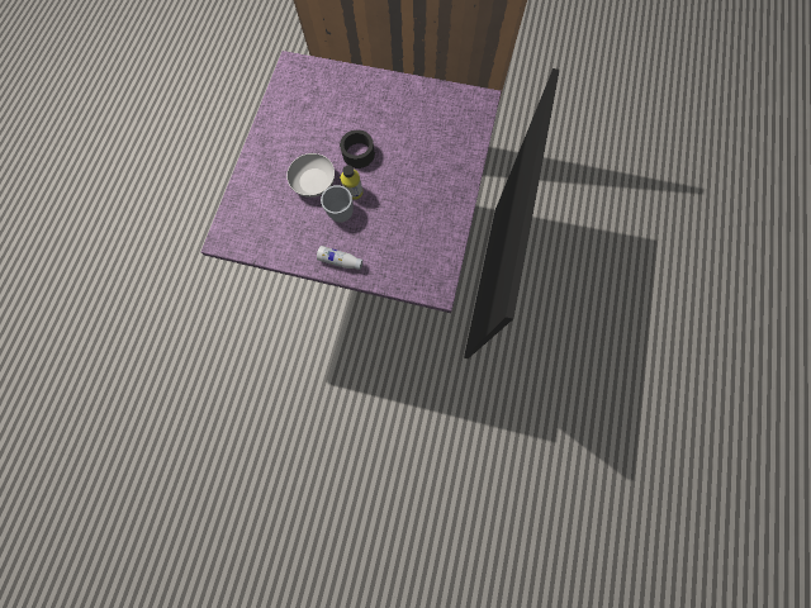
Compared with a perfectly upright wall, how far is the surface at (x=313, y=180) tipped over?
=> ~90°
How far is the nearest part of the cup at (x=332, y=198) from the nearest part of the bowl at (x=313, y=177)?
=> ~1.9cm
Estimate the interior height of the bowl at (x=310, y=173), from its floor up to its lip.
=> ~3.6cm
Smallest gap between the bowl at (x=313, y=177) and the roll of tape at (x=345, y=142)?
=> ~4.3cm
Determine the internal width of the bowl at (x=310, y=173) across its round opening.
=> ~13.7cm
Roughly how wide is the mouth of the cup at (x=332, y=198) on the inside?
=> ~7.8cm
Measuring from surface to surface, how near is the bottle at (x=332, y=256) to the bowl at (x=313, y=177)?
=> ~15.4cm
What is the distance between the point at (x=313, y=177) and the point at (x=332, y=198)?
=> ~10.4cm
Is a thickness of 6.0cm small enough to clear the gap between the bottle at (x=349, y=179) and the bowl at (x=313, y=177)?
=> no
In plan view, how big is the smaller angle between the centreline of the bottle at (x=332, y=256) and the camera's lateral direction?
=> ~17°
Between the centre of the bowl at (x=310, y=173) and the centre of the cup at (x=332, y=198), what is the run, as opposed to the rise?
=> ~13.0cm
